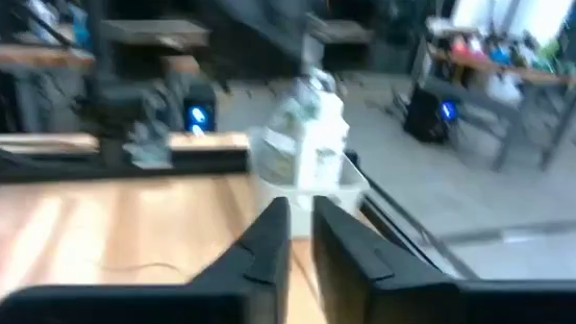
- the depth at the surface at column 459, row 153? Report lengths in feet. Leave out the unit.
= 10.7
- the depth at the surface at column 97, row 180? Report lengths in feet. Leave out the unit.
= 1.7
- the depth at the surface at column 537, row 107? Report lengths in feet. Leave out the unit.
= 10.2
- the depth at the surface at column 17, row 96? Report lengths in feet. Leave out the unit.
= 4.4
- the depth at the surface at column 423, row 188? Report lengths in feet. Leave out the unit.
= 8.3
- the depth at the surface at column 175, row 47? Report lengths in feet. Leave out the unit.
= 0.7
